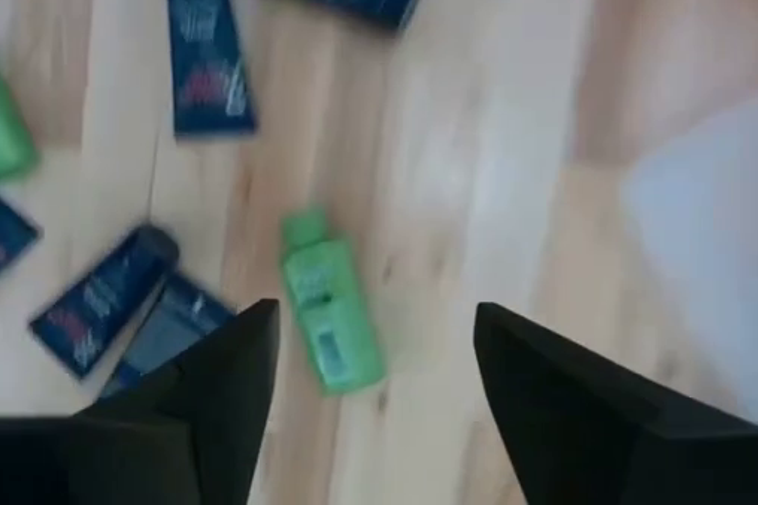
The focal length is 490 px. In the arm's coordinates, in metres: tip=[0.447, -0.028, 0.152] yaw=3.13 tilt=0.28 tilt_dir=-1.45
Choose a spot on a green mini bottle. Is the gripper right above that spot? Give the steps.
Green mini bottle: pixel (323, 283)
Going straight down, the gripper lands at: (361, 247)
Gap right in the picture ≈ -0.020 m
Gap up in the picture ≈ -0.016 m
Picture right, in the arm's axes = (cos(yaw), sin(yaw)) = (cos(3.13), sin(3.13)) = (-1.000, 0.012)
Picture up, in the arm's axes = (-sin(yaw), cos(yaw)) = (-0.012, -1.000)
Move = gap right × picture right + gap up × picture up = -0.020 × (-1.000, 0.012) + (-0.016) × (-0.012, -1.000) = (0.020, 0.016) m
Goal = tip + move = (0.447, -0.028) + (0.020, 0.016) = (0.467, -0.012) m
Distance to move = √(0.020² + 0.016²) = 0.026 m
Lined up (within 0.02 m)? 0.026 ≥ 0.02, so no
